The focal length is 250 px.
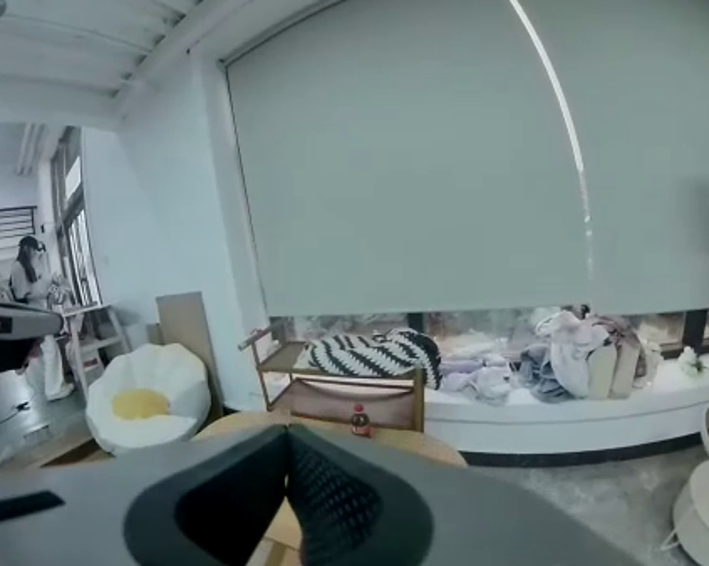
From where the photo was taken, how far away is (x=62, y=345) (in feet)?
4.96

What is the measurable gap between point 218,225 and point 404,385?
1.33 meters

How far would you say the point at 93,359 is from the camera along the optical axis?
1.53 m

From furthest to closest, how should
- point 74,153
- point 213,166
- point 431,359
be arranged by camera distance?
1. point 74,153
2. point 213,166
3. point 431,359

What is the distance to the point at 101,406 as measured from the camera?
100.4 cm

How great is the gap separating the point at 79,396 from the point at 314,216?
2.52 meters

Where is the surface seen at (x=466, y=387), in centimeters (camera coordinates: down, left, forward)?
(47.0, -53.6, 112.2)

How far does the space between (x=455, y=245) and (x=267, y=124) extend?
4.033ft

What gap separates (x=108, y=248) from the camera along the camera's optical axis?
1.87 metres

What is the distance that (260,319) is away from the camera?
4.972 feet

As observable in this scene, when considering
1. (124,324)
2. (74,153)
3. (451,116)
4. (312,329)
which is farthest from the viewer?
(74,153)

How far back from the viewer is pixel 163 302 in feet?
5.30

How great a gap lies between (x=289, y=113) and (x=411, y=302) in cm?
122.8

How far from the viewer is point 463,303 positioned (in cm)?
119.9

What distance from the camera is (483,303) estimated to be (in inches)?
46.05

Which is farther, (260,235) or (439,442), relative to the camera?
(260,235)

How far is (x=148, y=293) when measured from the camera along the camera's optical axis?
1.70 m

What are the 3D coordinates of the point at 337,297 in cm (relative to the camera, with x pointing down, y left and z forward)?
(7.7, 8.9, 138.7)

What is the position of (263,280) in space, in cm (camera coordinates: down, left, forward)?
(-2.1, 56.5, 152.9)

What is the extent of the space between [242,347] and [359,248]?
2.437 feet

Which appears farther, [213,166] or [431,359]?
[213,166]

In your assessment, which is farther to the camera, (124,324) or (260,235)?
(124,324)

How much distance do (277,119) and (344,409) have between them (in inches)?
62.00
